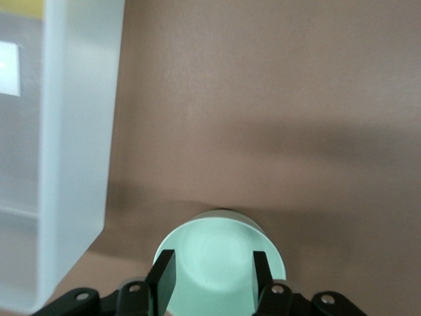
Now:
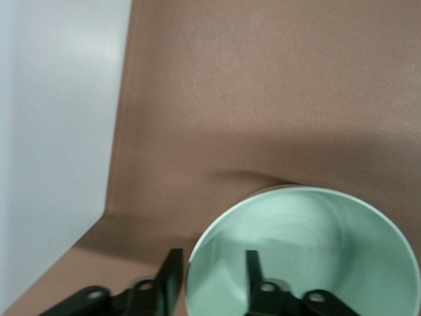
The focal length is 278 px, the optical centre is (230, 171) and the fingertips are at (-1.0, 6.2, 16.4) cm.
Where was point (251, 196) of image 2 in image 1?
[194, 218]
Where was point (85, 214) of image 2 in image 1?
[92, 232]
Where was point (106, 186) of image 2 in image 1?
[104, 211]
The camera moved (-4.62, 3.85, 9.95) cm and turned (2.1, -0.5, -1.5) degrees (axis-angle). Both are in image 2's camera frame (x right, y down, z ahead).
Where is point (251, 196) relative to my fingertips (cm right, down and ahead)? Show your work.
In image 1: (194, 218)
Lens distortion: small
Corrected for the turn = (194, 218) rotated by (-2.1, 0.5, 1.5) degrees = (195, 228)
Shift in x = 195 - 251 = -56 px
Pixels from centre = 195 - 230 = -35 px
Depth = (focal length * move right - pixels from centre * move ahead) / shift = (278 * (-4.62) - (-35) * 9.95) / (-56) = (-1284.36 - (-348.25)) / (-56) = -936.11 / (-56) = 16.7 cm
Right of the camera = (x - centre x) * depth / focal length = (251 - 230) * 16.7 / 278 = 1.3 cm
Down from the camera = (y - centre y) * depth / focal length = (196 - 171) * 16.7 / 278 = 1.5 cm
From the fingertips = (right, down, depth) - fingertips = (1.3, 1.5, 16.7) - (-1.0, 6.2, 16.4) = (2.3, -4.7, 0.3) cm
Between the fingers? no
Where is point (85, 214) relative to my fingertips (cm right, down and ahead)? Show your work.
In image 1: (92, 232)
Lens distortion: small
Corrected for the turn = (92, 232) rotated by (-2.1, 0.5, 1.5) degrees = (92, 239)
Shift in y = 239 - 214 = 25 px
Pixels from centre = 239 - 171 = 68 px
Depth = (focal length * move down - pixels from centre * move ahead) / shift = (278 * 3.85 - 68 * 9.95) / 25 = (1070.3 - 676.6) / 25 = 393.7 / 25 = 15.7 cm
Right of the camera = (x - centre x) * depth / focal length = (85 - 230) * 15.7 / 278 = -8.2 cm
Down from the camera = (y - centre y) * depth / focal length = (214 - 171) * 15.7 / 278 = 2.4 cm
From the fingertips = (right, down, depth) - fingertips = (-8.2, 2.4, 15.7) - (-1.0, 6.2, 16.4) = (-7.2, -3.8, -0.7) cm
Between the fingers? no
